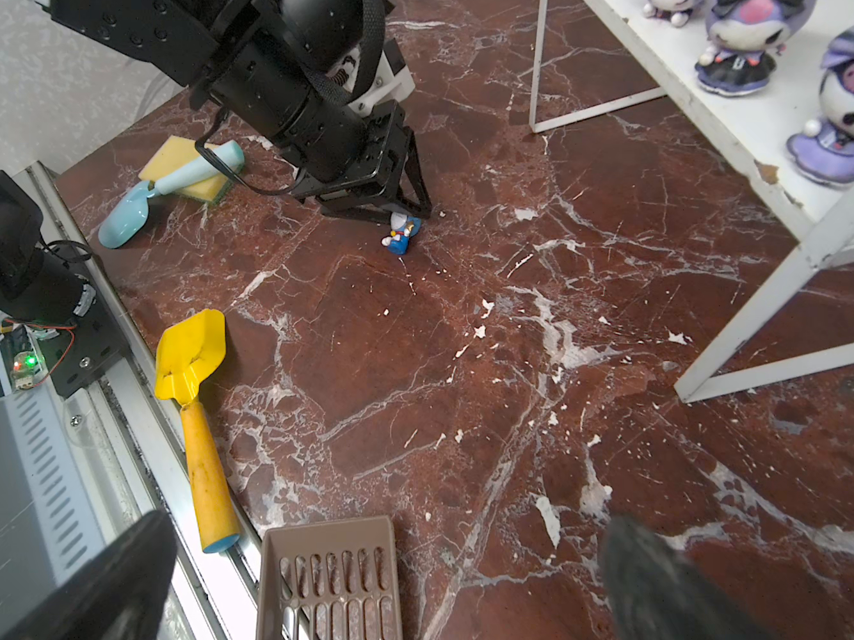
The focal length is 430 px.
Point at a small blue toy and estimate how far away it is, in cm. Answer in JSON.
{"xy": [404, 226], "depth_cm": 40.4}
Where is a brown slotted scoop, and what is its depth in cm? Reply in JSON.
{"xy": [327, 607], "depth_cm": 27.6}
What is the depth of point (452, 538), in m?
0.285
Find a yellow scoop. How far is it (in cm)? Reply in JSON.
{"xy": [194, 340], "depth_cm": 38.6}
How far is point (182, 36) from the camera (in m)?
0.229
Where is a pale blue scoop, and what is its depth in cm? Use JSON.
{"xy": [130, 212], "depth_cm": 49.8}
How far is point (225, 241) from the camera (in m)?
0.476
